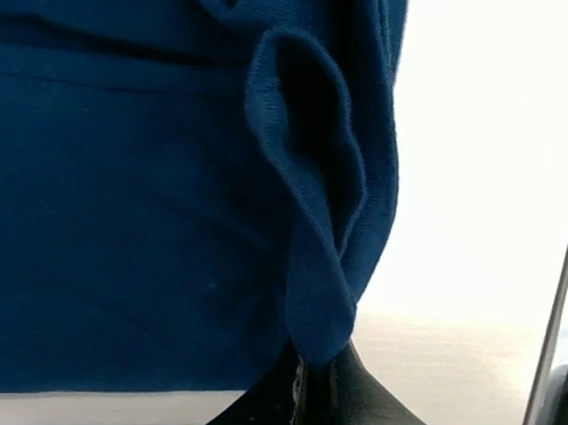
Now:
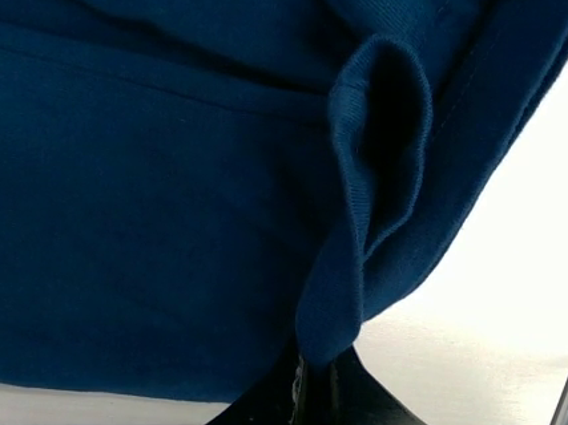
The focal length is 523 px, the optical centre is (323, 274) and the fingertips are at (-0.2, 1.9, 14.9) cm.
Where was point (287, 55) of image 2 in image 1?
[176, 31]
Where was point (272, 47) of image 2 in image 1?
[159, 25]
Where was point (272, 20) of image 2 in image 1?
[153, 1]
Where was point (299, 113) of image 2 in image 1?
[203, 88]
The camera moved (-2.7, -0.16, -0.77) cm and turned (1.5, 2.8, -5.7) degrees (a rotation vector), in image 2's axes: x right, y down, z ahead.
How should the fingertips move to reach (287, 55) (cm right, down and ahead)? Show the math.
In image 1: (176, 31)
Lens distortion: small
Without the rotation = (176, 31) rotated by (-1.5, -2.8, 5.7) degrees = (174, 30)
Disparity in x = 174 - 287 = -113 px
Pixels from centre = 174 - 323 = -149 px
Depth = (focal length · move right - pixels from centre · move ahead) / disparity = (523 · (-2.7) - (-149) · (-0.77)) / (-113) = (-1412.1 - 114.73) / (-113) = -1526.83 / (-113) = 13.5 cm
Right of the camera = (x - centre x) · depth / focal length = (287 - 323) · 13.5 / 523 = -0.9 cm
Down from the camera = (y - centre y) · depth / focal length = (55 - 274) · 13.5 / 523 = -5.7 cm
From the fingertips = (right, down, depth) - fingertips = (-0.9, -5.7, 13.5) - (-0.2, 1.9, 14.9) = (-0.7, -7.6, -1.4) cm
Between the fingers? no
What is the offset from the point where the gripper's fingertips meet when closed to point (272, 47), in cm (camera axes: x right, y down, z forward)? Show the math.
In image 1: (159, 25)
Lens distortion: small
Without the rotation = (159, 25) rotated by (-1.5, -2.8, 5.7) degrees = (158, 22)
Disparity in x = 158 - 272 = -114 px
Pixels from centre = 158 - 323 = -165 px
Depth = (focal length · move right - pixels from centre · move ahead) / disparity = (523 · (-2.7) - (-165) · (-0.77)) / (-114) = (-1412.1 - 127.05) / (-114) = -1539.15 / (-114) = 13.5 cm
Right of the camera = (x - centre x) · depth / focal length = (272 - 323) · 13.5 / 523 = -1.3 cm
Down from the camera = (y - centre y) · depth / focal length = (47 - 274) · 13.5 / 523 = -5.9 cm
From the fingertips = (right, down, depth) - fingertips = (-1.3, -5.9, 13.5) - (-0.2, 1.9, 14.9) = (-1.1, -7.8, -1.4) cm
Between the fingers? no
